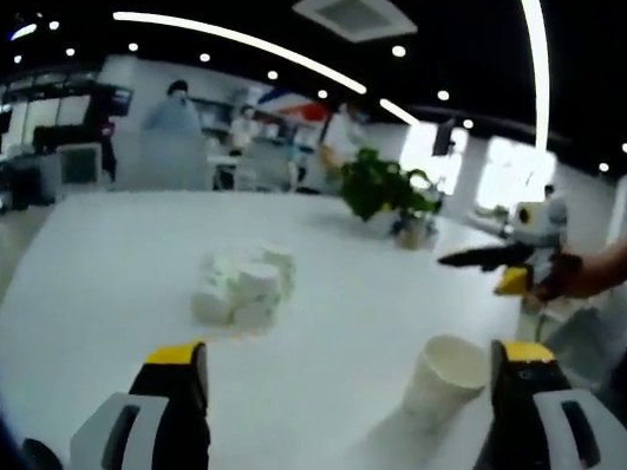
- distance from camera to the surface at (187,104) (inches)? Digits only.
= 77.0
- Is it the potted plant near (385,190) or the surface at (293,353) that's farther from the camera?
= potted plant near (385,190)
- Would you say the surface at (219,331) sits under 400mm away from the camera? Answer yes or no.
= yes
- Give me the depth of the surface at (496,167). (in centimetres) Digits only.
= 397.7
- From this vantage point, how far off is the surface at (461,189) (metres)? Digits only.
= 4.538
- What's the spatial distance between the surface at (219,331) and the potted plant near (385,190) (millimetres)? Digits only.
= 657
